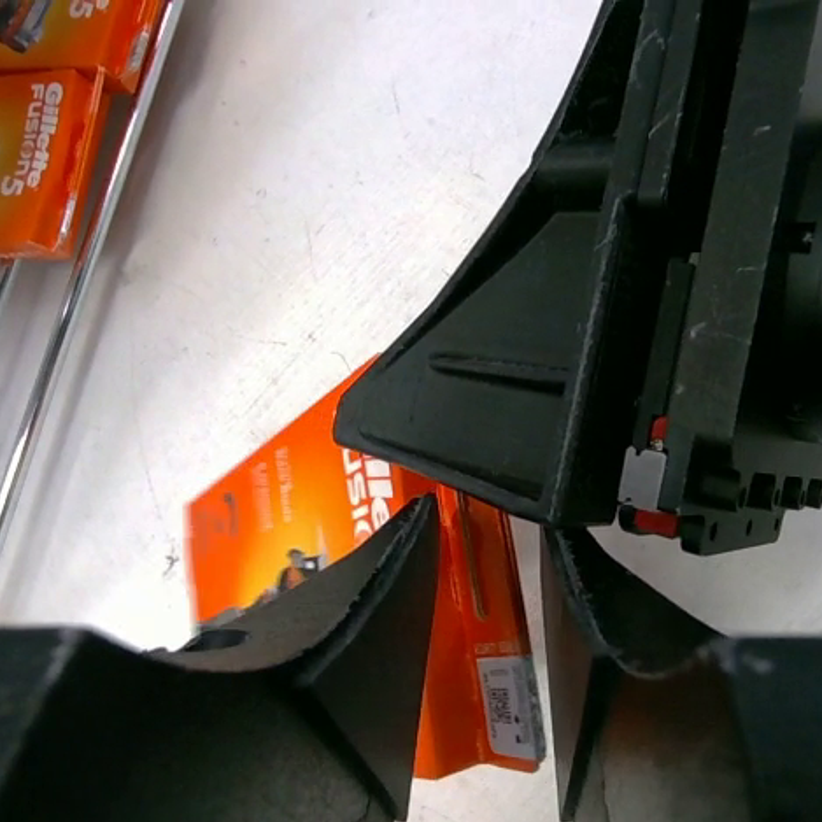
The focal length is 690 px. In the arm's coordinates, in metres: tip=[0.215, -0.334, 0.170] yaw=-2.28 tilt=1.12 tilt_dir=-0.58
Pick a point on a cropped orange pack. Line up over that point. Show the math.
Cropped orange pack: pixel (30, 127)
Spot straight below the gripper: (491, 507)
Error right in the picture ≈ -0.295 m
Error up in the picture ≈ 0.220 m
Picture right, in the arm's axes = (cos(yaw), sin(yaw)) = (cos(-2.28), sin(-2.28)) = (-0.651, -0.759)
Picture up, in the arm's axes = (-sin(yaw), cos(yaw)) = (0.759, -0.651)
Move = error right × picture right + error up × picture up = -0.295 × (-0.651, -0.759) + 0.220 × (0.759, -0.651) = (0.359, 0.081) m
Target = tip + move = (0.215, -0.334) + (0.359, 0.081) = (0.574, -0.253) m
Length of the move = √(0.359² + 0.081²) = 0.368 m
Lined up to begin with (within 0.02 m)? 0.368 ≥ 0.02, so no
